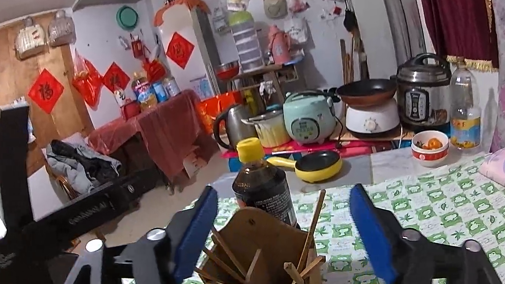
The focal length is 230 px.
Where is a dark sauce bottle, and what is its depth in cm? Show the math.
Pixel: (259, 184)
Edge pixels: (234, 192), (286, 179)
Span in the image = sqrt((286 - 234)**2 + (192 - 179)**2) = 54 px
True span ~ 6.8 cm
Distance from the camera = focal length * true span / span in the image = 230 * 6.8 / 54 = 29.0 cm
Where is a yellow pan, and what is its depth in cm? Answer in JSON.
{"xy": [317, 166], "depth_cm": 68.3}
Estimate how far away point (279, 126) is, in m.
1.005
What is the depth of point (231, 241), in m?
0.275
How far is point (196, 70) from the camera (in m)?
2.289
